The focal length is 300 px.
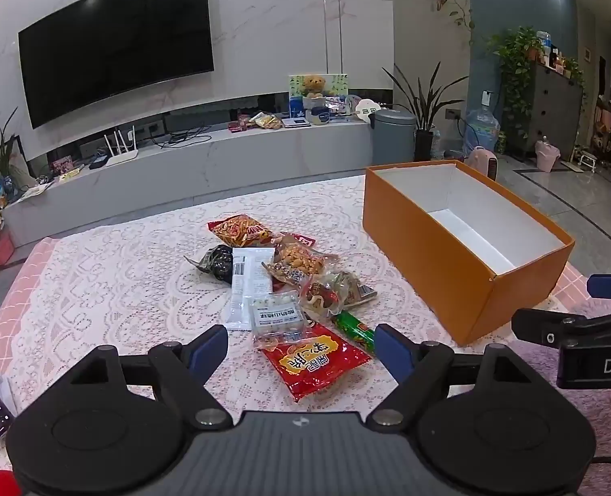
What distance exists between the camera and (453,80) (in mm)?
1847

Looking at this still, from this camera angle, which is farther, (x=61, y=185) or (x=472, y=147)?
(x=472, y=147)

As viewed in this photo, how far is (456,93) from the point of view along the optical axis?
1922 mm

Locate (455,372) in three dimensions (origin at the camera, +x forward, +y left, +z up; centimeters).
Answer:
(8.6, -5.1, -4.1)

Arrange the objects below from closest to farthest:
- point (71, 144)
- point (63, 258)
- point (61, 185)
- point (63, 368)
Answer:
point (63, 368)
point (63, 258)
point (61, 185)
point (71, 144)

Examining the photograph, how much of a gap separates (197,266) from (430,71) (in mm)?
2181

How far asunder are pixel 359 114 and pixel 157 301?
5.383 feet

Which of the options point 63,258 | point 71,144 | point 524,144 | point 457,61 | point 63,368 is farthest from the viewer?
point 524,144

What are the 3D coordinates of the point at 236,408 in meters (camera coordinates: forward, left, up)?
(0.276, 0.072, -0.167)

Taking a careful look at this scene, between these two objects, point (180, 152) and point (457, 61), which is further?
point (457, 61)

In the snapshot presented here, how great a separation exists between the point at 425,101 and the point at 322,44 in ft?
2.60

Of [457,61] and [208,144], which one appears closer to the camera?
[208,144]

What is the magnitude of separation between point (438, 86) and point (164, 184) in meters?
2.00

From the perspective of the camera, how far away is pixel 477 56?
68.93 inches

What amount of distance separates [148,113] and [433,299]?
180.4cm

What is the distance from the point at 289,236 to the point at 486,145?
223.3 cm

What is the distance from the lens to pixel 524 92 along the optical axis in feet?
5.82

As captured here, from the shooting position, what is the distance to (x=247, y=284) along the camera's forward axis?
1.312ft

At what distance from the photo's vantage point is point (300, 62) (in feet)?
5.19

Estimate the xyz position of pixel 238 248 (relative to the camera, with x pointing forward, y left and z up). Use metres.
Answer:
(0.449, 0.102, -0.001)

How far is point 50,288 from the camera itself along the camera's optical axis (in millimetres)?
423

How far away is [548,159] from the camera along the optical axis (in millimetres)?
1894

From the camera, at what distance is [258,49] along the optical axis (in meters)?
1.47
